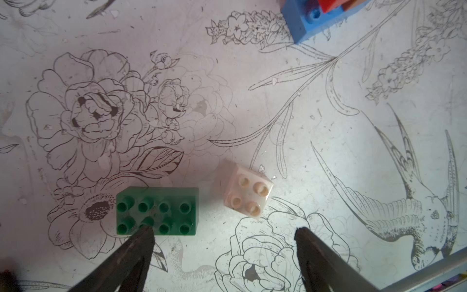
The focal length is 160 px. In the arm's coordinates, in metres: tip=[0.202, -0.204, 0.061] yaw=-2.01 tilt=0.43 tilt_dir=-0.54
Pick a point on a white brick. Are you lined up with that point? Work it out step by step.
White brick: at (247, 192)
Where the gripper would land: (224, 207)
Gap right in the image ≈ 0.019 m
Gap up in the image ≈ 0.012 m
Image right, in the arm's axes = (cos(yaw), sin(yaw)) = (cos(-2.01), sin(-2.01)) = (-0.425, -0.905)
Image up, in the arm's axes = (-sin(yaw), cos(yaw)) = (0.905, -0.425)
Move = gap right * image right + gap up * image up = 0.019 * (-0.425, -0.905) + 0.012 * (0.905, -0.425) = (0.003, -0.022) m
Goal = tip + move = (0.202, -0.204) + (0.003, -0.022) = (0.205, -0.226) m
Distance to move = sqrt(0.003^2 + (-0.022)^2) = 0.022 m
Lined up (within 0.02 m)? 0.022 >= 0.02, so no
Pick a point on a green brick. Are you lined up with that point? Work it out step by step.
Green brick: at (156, 211)
Where the gripper would land: (224, 207)
Gap right in the image ≈ -0.054 m
Gap up in the image ≈ -0.001 m
Image right, in the arm's axes = (cos(yaw), sin(yaw)) = (cos(-2.01), sin(-2.01)) = (-0.425, -0.905)
Image up, in the arm's axes = (-sin(yaw), cos(yaw)) = (0.905, -0.425)
Move = gap right * image right + gap up * image up = -0.054 * (-0.425, -0.905) + (-0.001) * (0.905, -0.425) = (0.022, 0.049) m
Goal = tip + move = (0.202, -0.204) + (0.022, 0.049) = (0.224, -0.155) m
Distance to move = sqrt(0.022^2 + 0.049^2) = 0.054 m
Lined up (within 0.02 m)? 0.054 >= 0.02, so no
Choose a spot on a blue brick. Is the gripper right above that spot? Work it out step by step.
Blue brick: at (303, 22)
Where the gripper would land: (224, 207)
Gap right in the image ≈ 0.063 m
Gap up in the image ≈ 0.137 m
Image right, in the arm's axes = (cos(yaw), sin(yaw)) = (cos(-2.01), sin(-2.01)) = (-0.425, -0.905)
Image up, in the arm's axes = (-sin(yaw), cos(yaw)) = (0.905, -0.425)
Move = gap right * image right + gap up * image up = 0.063 * (-0.425, -0.905) + 0.137 * (0.905, -0.425) = (0.097, -0.115) m
Goal = tip + move = (0.202, -0.204) + (0.097, -0.115) = (0.299, -0.319) m
Distance to move = sqrt(0.097^2 + (-0.115)^2) = 0.150 m
Lined up (within 0.02 m)? 0.150 >= 0.02, so no
